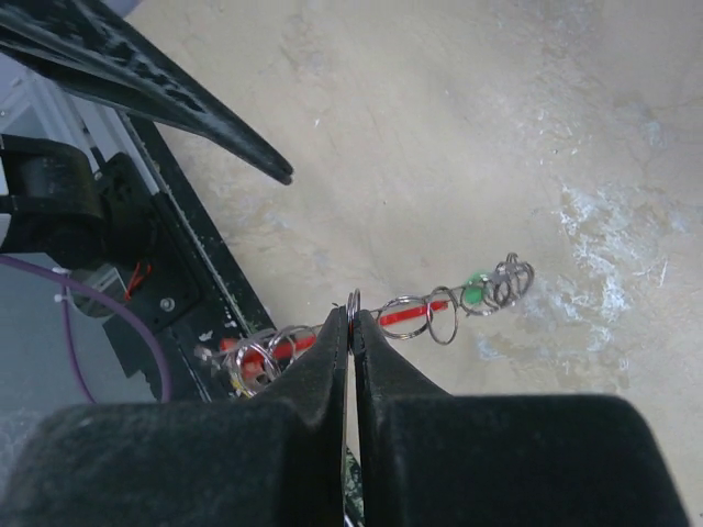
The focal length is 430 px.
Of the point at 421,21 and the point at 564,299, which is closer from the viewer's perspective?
the point at 564,299

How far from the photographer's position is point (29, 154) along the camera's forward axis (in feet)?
1.04

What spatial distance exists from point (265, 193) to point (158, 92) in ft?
1.11

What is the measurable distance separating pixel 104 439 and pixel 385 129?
0.39 m

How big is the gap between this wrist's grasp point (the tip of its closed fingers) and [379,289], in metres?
0.23

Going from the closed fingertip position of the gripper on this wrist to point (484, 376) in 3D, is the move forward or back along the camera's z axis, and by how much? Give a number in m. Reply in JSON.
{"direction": "forward", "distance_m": 0.191}

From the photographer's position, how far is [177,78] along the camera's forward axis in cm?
9.1

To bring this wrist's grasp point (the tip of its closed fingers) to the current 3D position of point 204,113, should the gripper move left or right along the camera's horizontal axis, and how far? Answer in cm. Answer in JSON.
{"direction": "left", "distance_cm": 3.3}

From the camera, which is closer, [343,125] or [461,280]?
[461,280]

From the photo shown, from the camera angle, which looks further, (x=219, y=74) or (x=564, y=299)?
(x=219, y=74)

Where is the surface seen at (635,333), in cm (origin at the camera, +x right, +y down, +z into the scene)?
(20.4, 4.7, 31.5)

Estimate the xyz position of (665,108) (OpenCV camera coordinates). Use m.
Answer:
(0.238, -0.125, 0.331)

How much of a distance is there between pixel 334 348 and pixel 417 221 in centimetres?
28.7

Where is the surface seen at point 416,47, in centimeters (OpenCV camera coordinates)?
(5.4, -20.7, 40.0)

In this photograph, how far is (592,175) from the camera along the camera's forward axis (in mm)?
340

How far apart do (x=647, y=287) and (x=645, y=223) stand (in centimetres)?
4.9

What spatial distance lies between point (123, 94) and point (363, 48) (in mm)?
347

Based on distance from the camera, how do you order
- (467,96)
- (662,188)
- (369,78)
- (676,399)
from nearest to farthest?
(676,399) → (662,188) → (467,96) → (369,78)

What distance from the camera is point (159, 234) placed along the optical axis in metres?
0.44

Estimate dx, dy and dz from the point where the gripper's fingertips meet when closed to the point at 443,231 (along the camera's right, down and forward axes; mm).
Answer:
(73, -48, 218)

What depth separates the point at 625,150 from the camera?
0.34 meters

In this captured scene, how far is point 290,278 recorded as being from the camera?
1.322 ft

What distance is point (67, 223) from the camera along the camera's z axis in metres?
0.33

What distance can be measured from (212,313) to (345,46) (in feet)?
0.96

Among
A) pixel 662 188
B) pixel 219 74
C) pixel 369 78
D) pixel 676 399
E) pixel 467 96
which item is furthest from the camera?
pixel 219 74

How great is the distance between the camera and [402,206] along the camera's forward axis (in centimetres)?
38.1

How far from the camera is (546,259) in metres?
0.34
